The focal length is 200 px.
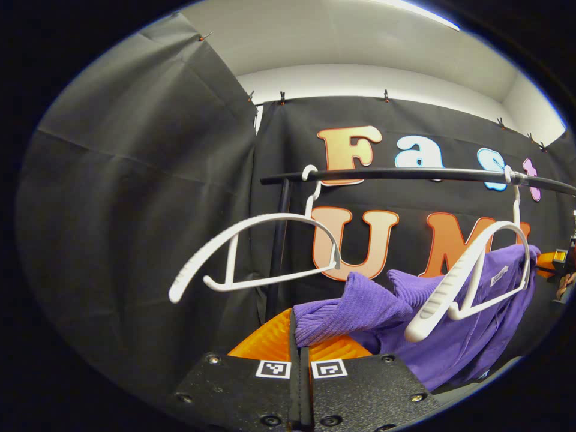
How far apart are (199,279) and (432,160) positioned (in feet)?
3.293

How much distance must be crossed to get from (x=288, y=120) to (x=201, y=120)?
523 mm

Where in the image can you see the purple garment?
[457, 336]

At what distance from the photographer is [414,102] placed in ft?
2.143

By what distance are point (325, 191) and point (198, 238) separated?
52.6cm

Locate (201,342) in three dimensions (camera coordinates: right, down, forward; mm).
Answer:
(-296, 474, 456)

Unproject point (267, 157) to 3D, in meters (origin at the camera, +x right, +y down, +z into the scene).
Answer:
(-0.103, -0.322, 0.889)

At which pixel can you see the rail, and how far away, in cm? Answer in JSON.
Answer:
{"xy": [426, 174], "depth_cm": 19.1}

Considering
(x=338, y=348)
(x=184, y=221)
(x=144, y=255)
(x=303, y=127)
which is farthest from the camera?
(x=303, y=127)

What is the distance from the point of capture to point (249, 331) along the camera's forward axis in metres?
0.718

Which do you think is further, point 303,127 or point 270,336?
point 303,127

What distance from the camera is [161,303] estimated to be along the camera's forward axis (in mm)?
363

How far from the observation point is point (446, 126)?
57.4cm

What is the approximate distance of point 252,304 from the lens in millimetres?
774

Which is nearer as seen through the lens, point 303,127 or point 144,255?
point 144,255

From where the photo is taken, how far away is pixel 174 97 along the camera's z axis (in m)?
0.369

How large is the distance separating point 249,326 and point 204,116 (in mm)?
982

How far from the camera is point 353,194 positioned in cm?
72.9

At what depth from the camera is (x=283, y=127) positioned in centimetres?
90.9
